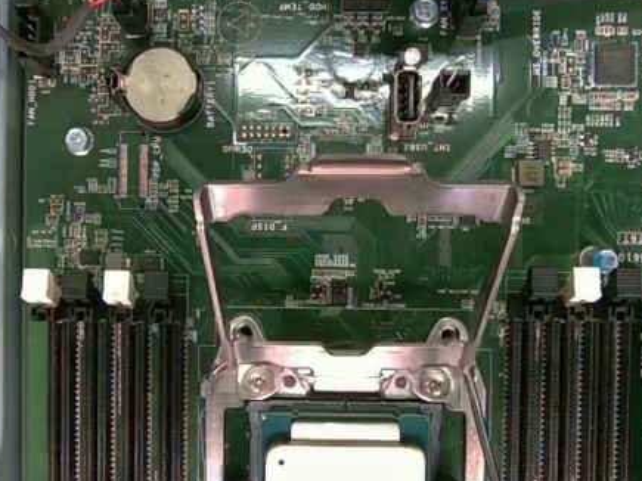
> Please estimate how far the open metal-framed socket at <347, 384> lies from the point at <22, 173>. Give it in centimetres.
Roughly 10.8 centimetres.
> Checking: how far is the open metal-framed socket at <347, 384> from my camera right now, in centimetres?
About 15.2 centimetres.
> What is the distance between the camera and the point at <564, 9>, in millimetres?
The depth is 166 millimetres.
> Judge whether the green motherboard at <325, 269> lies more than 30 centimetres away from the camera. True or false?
False.
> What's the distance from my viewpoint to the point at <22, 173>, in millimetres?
Depth: 163 millimetres.
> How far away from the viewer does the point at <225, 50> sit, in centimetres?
Estimated at 16.5 centimetres.
